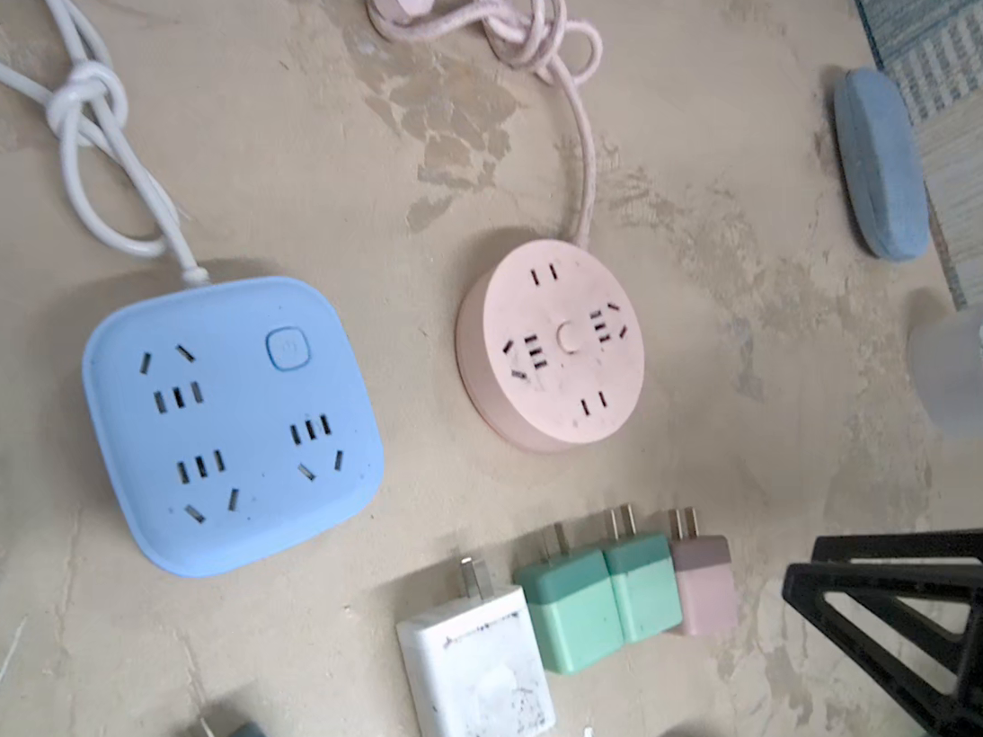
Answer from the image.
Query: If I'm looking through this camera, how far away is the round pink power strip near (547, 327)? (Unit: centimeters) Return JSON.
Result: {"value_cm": 30.1}
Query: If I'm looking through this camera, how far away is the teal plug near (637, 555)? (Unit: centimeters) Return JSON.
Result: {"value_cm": 30.2}
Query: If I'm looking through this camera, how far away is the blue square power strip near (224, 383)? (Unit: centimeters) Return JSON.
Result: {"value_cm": 22.6}
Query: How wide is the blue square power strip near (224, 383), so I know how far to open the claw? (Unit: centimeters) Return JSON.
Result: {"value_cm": 9.7}
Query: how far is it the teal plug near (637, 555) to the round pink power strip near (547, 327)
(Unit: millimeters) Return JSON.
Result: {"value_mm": 116}
